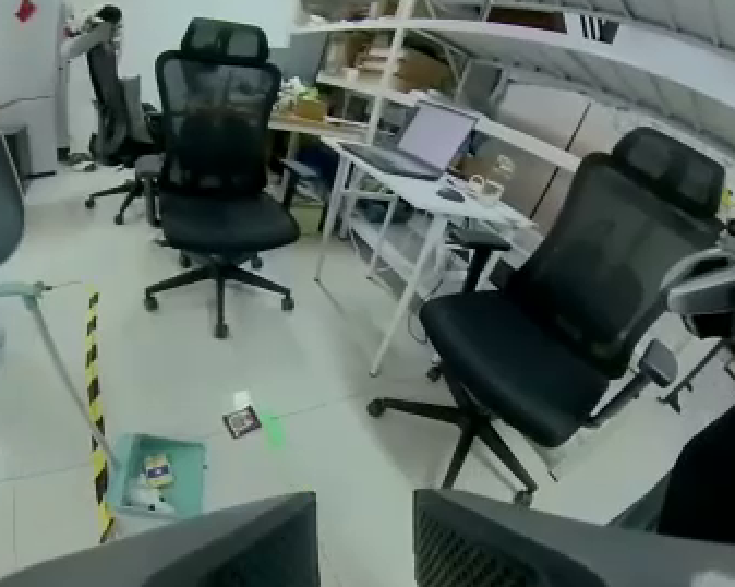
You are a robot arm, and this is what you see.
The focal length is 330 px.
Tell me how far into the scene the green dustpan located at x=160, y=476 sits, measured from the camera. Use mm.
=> 747
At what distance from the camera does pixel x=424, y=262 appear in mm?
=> 1071
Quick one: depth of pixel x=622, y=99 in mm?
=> 1280
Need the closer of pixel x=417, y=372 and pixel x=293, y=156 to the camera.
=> pixel x=417, y=372
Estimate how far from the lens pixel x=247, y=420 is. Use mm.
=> 1001
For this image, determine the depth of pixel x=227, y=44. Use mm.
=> 1120
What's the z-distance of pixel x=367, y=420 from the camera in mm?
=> 1149
